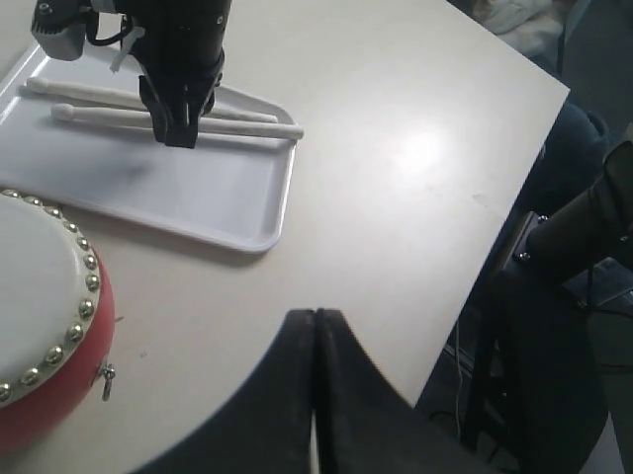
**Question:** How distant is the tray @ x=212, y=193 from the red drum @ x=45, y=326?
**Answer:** 22.9 cm

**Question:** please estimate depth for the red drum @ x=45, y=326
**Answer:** 22.6 cm

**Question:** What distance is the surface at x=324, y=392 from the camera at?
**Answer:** 8.8 cm

